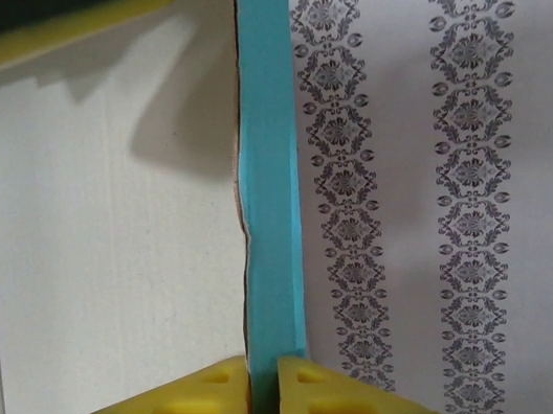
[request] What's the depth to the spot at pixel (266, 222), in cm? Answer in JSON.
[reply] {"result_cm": 8.9}
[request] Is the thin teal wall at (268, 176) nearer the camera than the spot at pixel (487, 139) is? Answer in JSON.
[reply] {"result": true}
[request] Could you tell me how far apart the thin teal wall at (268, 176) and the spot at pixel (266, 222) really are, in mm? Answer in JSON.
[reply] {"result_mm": 10}
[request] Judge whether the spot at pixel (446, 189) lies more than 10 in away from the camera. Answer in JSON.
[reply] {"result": true}
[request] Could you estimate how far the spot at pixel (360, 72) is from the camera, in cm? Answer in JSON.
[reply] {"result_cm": 43.0}
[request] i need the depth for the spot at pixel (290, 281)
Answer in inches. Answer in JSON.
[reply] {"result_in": 3.6}
